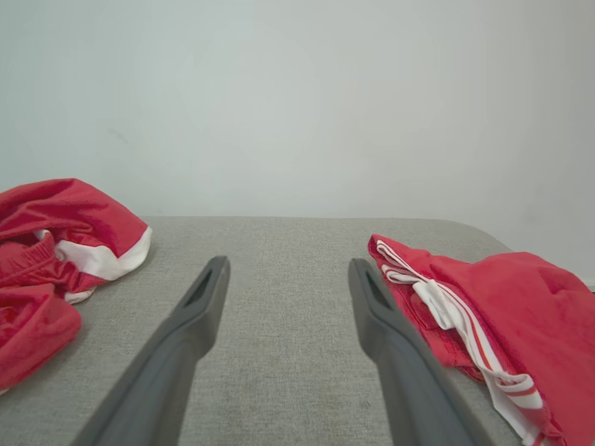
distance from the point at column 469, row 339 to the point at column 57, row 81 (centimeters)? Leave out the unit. 69.1
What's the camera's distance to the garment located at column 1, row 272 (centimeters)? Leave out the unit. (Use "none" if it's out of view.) 20.3
